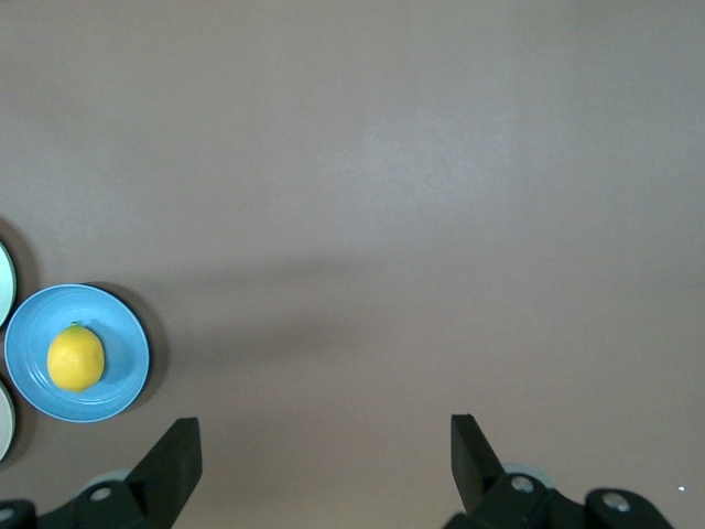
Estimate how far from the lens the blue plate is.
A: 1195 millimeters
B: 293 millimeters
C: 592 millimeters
C

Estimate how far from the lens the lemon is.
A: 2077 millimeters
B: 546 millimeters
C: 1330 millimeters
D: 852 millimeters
B

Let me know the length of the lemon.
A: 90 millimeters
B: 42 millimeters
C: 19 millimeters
A

